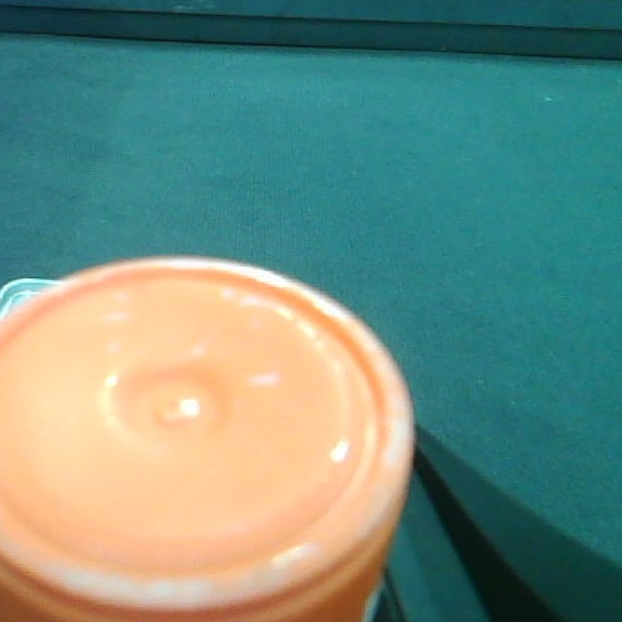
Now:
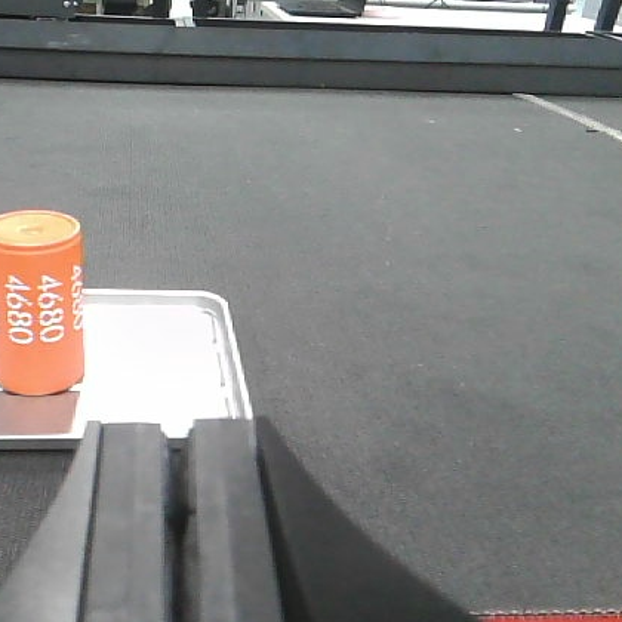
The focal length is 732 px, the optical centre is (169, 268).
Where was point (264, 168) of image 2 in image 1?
[371, 156]
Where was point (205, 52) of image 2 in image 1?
[325, 16]
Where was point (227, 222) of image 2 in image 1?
[329, 220]
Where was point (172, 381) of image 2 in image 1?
hidden
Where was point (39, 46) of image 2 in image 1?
[167, 10]
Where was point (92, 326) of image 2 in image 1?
hidden
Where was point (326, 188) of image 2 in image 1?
[427, 183]
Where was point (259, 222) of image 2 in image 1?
[359, 221]
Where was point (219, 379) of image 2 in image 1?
hidden
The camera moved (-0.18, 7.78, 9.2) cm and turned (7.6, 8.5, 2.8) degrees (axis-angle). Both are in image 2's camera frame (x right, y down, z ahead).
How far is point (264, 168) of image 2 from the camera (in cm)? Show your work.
Match in image 1: (371, 156)
Lens distortion: small
With the camera's turn undone = (371, 156) rotated by (-7.6, -8.5, -2.8) degrees = (253, 249)
Disparity in y = 249 - 168 = 81 px
Pixels from centre = 249 - 268 = -19 px
Depth = (focal length * move down - pixels from centre * move ahead) / disparity = (732 * 7.78 - (-19) * 9.2) / 81 = (5694.96 - (-174.8)) / 81 = 5869.76 / 81 = 72.5 cm
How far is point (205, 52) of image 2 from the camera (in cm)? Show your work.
Match in image 1: (325, 16)
Lens distortion: small
With the camera's turn undone = (325, 16) rotated by (-7.6, -8.5, -2.8) degrees = (201, 120)
Disparity in y = 120 - 52 = 68 px
Pixels from centre = 120 - 268 = -148 px
Depth = (focal length * move down - pixels from centre * move ahead) / disparity = (732 * 7.78 - (-148) * 9.2) / 68 = (5694.96 - (-1361.6)) / 68 = 7056.56 / 68 = 103.8 cm
